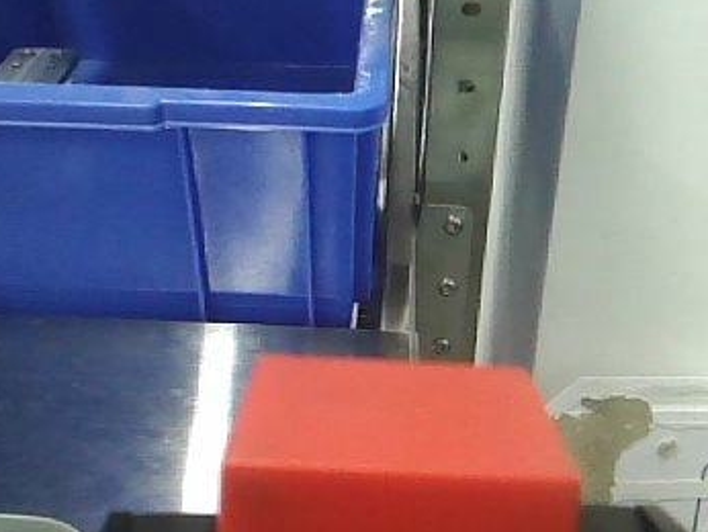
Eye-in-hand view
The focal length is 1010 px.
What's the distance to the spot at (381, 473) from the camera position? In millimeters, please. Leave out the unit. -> 89
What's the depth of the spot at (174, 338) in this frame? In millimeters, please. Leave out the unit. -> 573
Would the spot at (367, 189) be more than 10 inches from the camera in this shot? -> yes
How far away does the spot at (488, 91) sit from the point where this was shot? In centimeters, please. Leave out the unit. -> 64.1
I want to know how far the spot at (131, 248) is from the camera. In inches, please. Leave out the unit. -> 22.6
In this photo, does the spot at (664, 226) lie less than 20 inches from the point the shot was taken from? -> no
